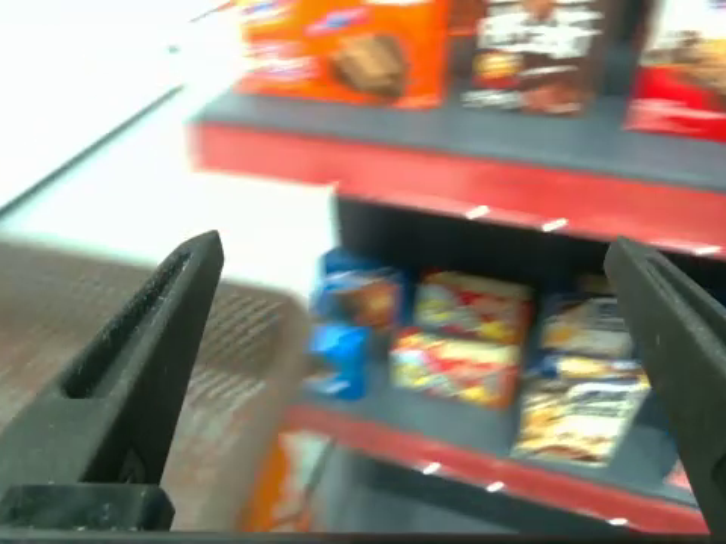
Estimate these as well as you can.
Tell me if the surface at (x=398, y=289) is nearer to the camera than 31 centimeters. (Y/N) N
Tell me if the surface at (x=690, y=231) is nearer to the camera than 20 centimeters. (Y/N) N
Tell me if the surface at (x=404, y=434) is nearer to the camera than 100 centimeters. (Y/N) Y
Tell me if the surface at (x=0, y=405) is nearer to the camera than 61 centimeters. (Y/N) Y
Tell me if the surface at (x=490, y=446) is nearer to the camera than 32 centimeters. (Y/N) N
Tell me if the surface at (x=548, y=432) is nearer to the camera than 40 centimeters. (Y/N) N
